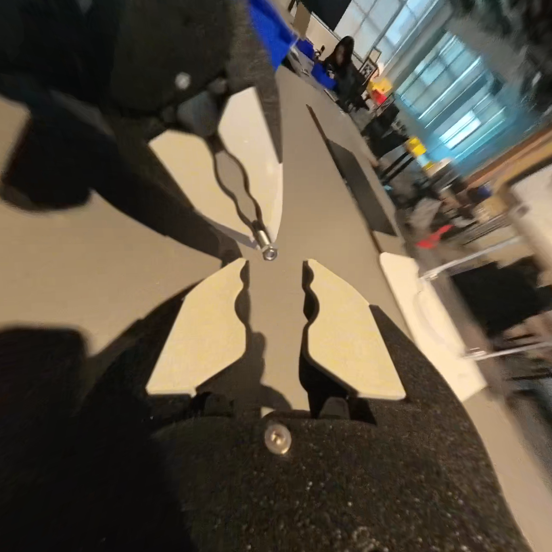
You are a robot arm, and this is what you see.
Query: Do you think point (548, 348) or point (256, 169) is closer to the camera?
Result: From the camera's viewpoint, the closer of point (548, 348) and point (256, 169) is point (256, 169).
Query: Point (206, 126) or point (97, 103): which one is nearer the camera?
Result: From the camera's viewpoint, the closer of point (206, 126) and point (97, 103) is point (97, 103).
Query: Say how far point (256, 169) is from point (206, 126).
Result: Measured in 3D, the distance from point (256, 169) to point (206, 126) is 4.1 cm.
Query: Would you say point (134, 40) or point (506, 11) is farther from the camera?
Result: As for point (134, 40) and point (506, 11), the farther away is point (506, 11).
